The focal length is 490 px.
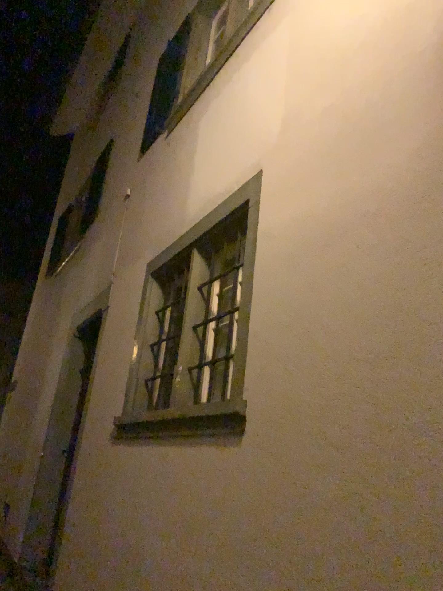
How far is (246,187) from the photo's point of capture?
2957 mm

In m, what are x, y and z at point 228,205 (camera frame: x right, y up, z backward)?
(0.05, 0.53, -3.13)

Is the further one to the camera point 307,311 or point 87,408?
point 87,408

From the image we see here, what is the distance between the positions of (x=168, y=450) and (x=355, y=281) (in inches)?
66.0

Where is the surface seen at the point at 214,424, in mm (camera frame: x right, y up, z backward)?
(-31, -693, -2520)

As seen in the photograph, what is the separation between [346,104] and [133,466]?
260 cm

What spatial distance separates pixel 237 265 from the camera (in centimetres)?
308

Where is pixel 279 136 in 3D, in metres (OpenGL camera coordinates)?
(0.33, 0.85, -2.74)

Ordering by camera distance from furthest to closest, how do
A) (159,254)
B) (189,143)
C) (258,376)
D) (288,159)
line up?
(189,143) → (159,254) → (288,159) → (258,376)

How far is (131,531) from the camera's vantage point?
3.11 metres

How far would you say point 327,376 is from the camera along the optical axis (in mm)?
1879

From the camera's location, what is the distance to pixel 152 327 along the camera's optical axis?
410 cm

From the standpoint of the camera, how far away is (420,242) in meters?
1.65

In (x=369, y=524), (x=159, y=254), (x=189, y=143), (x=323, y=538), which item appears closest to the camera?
(x=369, y=524)

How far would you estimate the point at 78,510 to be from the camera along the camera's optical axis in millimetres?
4266

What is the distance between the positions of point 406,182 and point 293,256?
0.68 meters

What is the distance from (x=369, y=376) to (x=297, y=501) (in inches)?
22.1

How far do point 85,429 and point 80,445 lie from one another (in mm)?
167

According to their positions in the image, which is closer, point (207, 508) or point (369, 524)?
point (369, 524)

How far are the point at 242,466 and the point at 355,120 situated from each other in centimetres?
162

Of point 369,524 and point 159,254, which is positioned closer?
point 369,524

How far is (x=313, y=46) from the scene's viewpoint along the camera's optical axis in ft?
8.75

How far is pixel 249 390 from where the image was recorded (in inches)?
93.6
